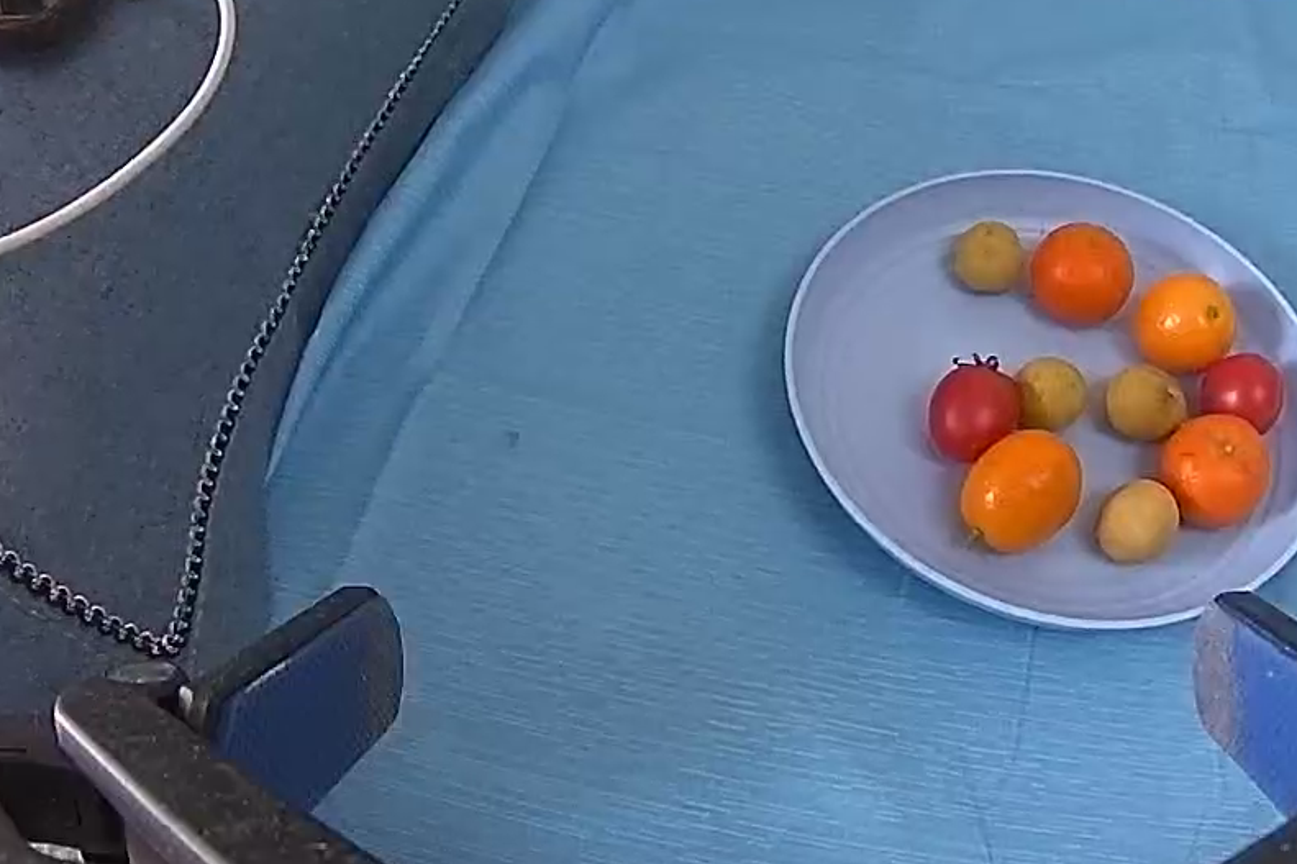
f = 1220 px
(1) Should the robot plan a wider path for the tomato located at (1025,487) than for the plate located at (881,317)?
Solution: no
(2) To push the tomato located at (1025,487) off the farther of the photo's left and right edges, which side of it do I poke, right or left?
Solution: right
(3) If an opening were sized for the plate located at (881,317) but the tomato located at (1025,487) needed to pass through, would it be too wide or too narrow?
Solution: too wide
